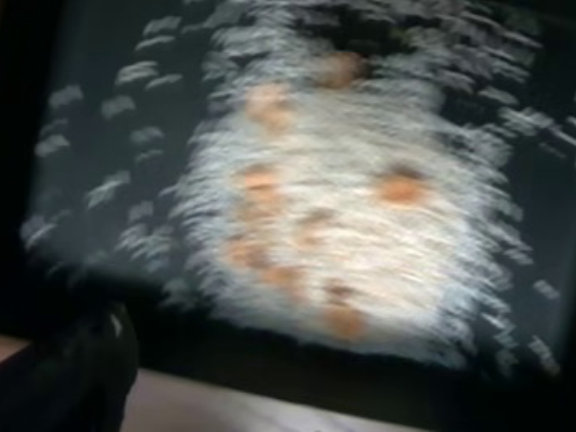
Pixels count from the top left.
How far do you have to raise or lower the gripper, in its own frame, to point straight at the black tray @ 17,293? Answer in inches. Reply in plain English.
The gripper's vertical error to the black tray @ 17,293, expressed in its own frame, is 3.5 inches down.
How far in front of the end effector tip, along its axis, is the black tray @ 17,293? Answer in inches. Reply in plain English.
The forward offset of the black tray @ 17,293 from the gripper's fingertips along the gripper's pointing direction is 4.1 inches.
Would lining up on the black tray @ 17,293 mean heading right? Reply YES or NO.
NO
